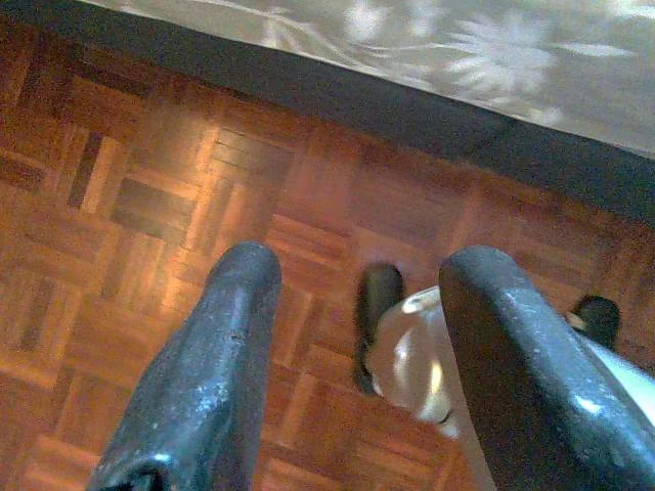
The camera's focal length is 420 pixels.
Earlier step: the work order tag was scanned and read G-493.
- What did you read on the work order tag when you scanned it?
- The work order tag read G-493.
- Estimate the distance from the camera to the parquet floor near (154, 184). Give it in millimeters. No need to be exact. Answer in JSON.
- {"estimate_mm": 688}
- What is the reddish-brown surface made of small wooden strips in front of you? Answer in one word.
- Floor
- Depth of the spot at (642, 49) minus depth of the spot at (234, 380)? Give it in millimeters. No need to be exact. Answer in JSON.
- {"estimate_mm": 209}
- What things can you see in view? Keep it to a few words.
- Gripper fingers, wooden floor, floral fabric, shiny pale object
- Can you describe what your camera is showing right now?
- My two dark gripper fingers point out over a reddish-brown wooden floor, with a shiny pale object near the right finger and a floral-patterned surface along the top.
